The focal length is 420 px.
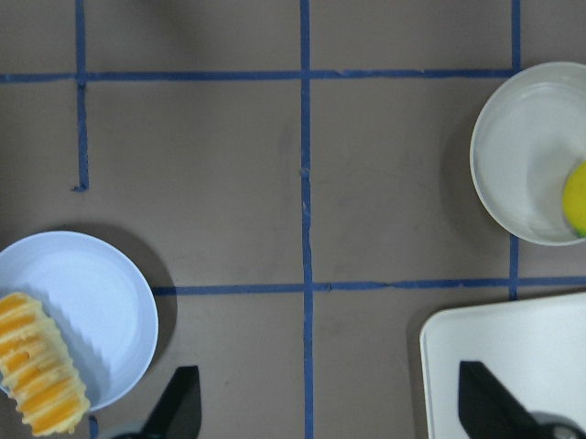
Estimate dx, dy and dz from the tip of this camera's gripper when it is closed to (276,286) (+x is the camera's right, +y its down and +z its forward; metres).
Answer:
(-0.035, 0.020, 0.322)

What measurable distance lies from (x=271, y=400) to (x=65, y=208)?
1.045 feet

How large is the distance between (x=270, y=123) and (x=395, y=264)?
21.3 centimetres

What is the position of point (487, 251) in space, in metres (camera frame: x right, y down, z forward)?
(0.219, 0.041, 0.489)

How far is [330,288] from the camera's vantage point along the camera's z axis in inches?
19.06

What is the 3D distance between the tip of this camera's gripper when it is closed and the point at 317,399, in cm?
36.6

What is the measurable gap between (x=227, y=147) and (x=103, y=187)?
14.4cm

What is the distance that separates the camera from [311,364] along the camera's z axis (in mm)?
489

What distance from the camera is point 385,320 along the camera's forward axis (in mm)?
489

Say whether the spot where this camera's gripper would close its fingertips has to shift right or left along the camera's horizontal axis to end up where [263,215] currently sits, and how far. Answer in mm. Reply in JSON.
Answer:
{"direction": "left", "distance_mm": 50}

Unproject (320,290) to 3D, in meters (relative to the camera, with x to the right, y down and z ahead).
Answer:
(0.025, 0.084, 0.484)

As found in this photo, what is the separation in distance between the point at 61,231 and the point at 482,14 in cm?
51.7

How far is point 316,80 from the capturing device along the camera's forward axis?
0.470m

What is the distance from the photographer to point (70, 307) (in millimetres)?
472

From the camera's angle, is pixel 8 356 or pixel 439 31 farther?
pixel 439 31

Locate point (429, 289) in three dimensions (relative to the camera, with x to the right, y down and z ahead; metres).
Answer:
(0.152, 0.084, 0.489)

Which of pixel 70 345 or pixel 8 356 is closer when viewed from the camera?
pixel 8 356

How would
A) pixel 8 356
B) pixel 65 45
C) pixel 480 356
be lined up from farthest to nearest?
pixel 480 356, pixel 65 45, pixel 8 356

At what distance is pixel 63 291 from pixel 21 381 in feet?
0.320

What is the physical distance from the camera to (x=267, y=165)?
0.473m

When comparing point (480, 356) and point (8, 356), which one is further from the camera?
point (480, 356)

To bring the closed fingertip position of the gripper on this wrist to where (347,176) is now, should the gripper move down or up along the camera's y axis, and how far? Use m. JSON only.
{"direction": "up", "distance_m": 0.105}

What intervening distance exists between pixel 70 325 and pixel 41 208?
0.438 feet

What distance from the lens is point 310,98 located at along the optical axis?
471mm

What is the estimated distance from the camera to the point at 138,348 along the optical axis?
0.469 metres

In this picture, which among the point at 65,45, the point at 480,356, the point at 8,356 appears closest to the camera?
the point at 8,356

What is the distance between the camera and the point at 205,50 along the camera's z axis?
1.519 feet
